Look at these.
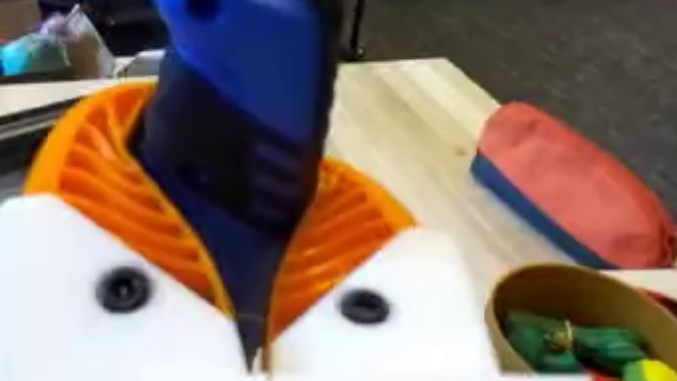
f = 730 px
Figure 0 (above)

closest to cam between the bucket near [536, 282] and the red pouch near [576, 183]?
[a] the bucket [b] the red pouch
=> a
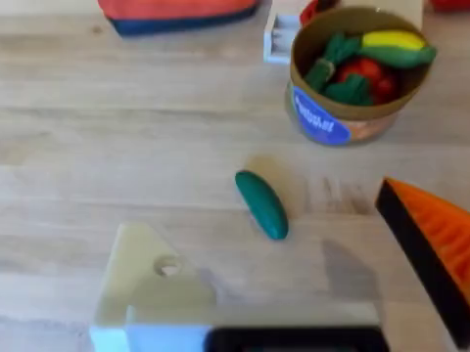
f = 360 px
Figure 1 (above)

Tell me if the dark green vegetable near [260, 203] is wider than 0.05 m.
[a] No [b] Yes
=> a
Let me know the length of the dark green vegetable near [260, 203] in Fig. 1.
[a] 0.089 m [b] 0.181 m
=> a
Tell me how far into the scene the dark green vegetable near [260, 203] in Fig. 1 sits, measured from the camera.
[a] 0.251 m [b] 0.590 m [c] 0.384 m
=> c
